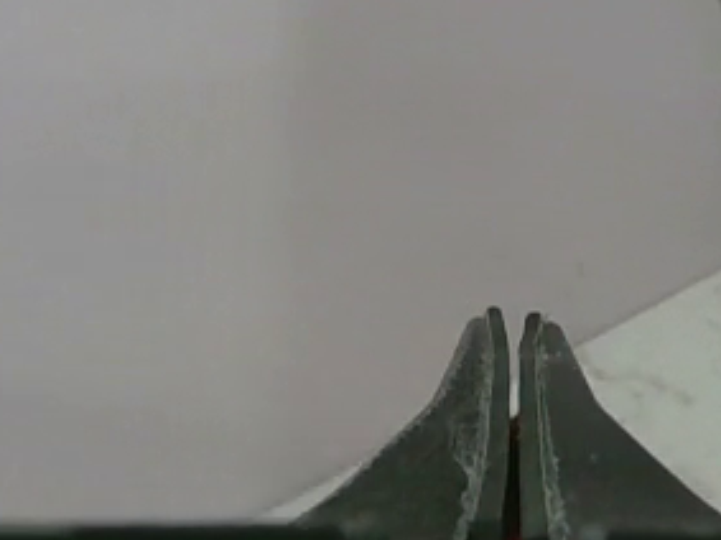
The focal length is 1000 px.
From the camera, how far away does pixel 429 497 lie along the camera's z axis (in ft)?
0.28

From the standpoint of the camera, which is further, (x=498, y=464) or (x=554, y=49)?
(x=554, y=49)

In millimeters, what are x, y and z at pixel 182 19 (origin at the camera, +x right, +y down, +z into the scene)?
(-126, -180, 733)

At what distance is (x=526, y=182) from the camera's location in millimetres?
850

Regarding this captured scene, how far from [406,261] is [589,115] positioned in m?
0.20

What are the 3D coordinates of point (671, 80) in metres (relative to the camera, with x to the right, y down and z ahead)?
(0.262, -0.161, 0.809)

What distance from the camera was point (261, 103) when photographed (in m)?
0.78

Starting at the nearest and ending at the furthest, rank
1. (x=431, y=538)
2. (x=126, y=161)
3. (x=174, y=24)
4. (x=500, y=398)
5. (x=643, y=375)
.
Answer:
(x=431, y=538), (x=500, y=398), (x=174, y=24), (x=126, y=161), (x=643, y=375)

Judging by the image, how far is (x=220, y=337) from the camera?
901 mm

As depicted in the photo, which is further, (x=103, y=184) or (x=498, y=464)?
(x=103, y=184)

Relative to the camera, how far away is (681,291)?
94.2 centimetres

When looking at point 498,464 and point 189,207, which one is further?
point 189,207

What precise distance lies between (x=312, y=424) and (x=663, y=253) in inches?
14.58

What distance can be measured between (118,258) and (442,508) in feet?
2.58

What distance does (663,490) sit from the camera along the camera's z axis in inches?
3.26

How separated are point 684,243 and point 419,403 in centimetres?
29.8

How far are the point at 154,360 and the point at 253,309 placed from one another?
0.318ft

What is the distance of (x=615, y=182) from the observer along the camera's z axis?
2.829 ft

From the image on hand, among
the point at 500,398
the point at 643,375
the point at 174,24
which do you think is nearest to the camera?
the point at 500,398

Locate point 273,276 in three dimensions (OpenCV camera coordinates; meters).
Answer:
(-0.071, 0.004, 0.872)

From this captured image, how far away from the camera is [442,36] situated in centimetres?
76.3

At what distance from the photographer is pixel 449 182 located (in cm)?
84.0

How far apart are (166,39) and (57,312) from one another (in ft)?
0.84
